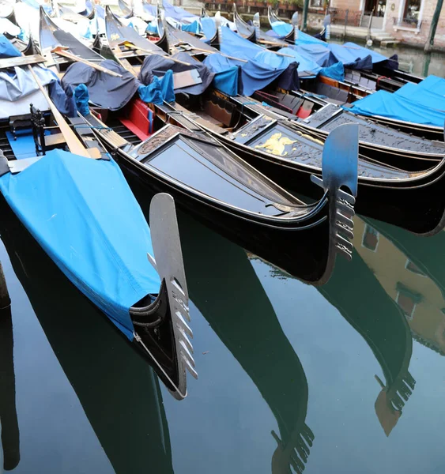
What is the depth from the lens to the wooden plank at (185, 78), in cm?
516.8
